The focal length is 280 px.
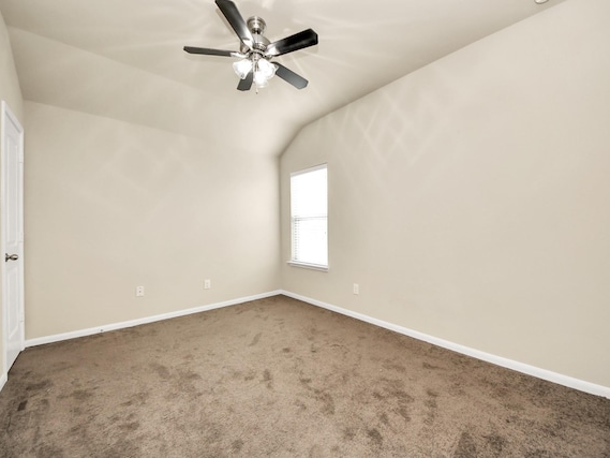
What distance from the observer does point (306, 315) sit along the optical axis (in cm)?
358

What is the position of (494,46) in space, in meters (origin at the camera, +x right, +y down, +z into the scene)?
(1.58, -1.51, 2.20)

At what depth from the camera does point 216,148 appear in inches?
160

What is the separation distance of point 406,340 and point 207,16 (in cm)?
332

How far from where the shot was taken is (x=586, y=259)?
1792 millimetres

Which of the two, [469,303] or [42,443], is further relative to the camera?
[469,303]

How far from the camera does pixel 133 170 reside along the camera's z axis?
3.42 m

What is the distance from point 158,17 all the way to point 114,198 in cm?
202

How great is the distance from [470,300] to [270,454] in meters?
1.98

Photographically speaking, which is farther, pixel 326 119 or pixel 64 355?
pixel 326 119

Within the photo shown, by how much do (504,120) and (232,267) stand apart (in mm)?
3710

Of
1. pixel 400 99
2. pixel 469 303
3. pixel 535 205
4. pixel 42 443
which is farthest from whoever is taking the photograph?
pixel 400 99

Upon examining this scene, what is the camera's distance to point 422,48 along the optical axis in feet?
7.94

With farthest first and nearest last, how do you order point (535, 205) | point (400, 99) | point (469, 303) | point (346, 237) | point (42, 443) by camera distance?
1. point (346, 237)
2. point (400, 99)
3. point (469, 303)
4. point (535, 205)
5. point (42, 443)

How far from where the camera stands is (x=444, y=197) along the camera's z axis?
100 inches

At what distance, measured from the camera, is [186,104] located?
3363mm

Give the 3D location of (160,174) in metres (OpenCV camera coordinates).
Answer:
(-1.83, -0.69, 3.61)

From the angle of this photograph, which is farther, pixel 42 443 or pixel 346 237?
pixel 346 237

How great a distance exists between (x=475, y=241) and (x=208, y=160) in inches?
137

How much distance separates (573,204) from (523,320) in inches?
36.8

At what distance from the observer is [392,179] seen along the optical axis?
2991 millimetres

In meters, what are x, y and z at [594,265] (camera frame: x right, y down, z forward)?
(1.97, 0.25, 1.76)

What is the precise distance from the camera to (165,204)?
12.0 ft
